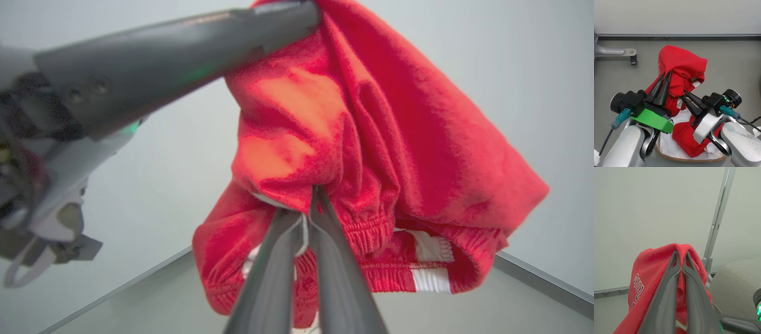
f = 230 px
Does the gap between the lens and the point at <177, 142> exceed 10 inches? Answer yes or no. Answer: yes
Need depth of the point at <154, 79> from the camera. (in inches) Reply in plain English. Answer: Seen from the camera, the point at <154, 79> lies at a depth of 2.8 inches.
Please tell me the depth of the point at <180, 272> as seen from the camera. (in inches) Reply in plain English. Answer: The estimated depth of the point at <180, 272> from the camera is 24.7 inches.
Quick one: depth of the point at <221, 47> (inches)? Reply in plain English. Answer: From the viewpoint of this photo, the point at <221, 47> is 3.1 inches away.
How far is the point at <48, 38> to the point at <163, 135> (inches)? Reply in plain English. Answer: The straight-line distance between the point at <48, 38> and the point at <163, 135> is 10.0 inches.
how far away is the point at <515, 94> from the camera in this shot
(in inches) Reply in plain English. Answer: Judging by eye, the point at <515, 94> is 16.5 inches from the camera.
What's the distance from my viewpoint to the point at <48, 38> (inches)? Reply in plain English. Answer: The z-distance from the camera to the point at <48, 38> is 14.9 inches.
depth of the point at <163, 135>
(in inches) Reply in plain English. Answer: Relative to the camera, the point at <163, 135> sits at a depth of 18.4 inches.
